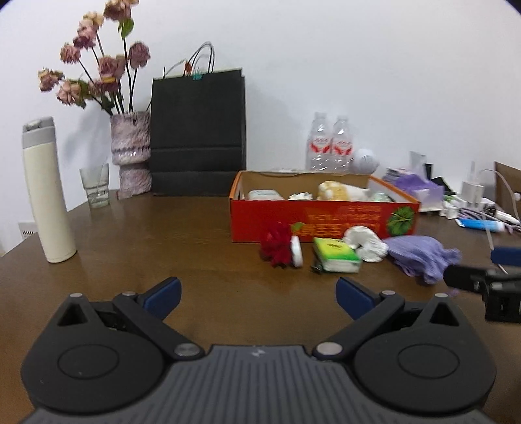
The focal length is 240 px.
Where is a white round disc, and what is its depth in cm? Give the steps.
Position in the image: (296, 250)
Edges: (294, 235), (298, 267)
Size in the image = sqrt((298 - 294)^2 + (267 - 235)^2) = 32 px
Real size: about 4.1 cm
Depth = focal length * real size / size in the image = 240 * 4.1 / 32 = 30.7 cm
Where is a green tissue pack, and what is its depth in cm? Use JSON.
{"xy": [337, 254], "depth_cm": 29.8}
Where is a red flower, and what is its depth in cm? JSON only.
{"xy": [276, 248], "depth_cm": 30.4}
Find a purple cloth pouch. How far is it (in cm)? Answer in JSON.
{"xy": [420, 256], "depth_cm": 26.7}
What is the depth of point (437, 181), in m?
0.670
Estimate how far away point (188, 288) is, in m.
0.269
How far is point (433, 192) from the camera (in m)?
0.473
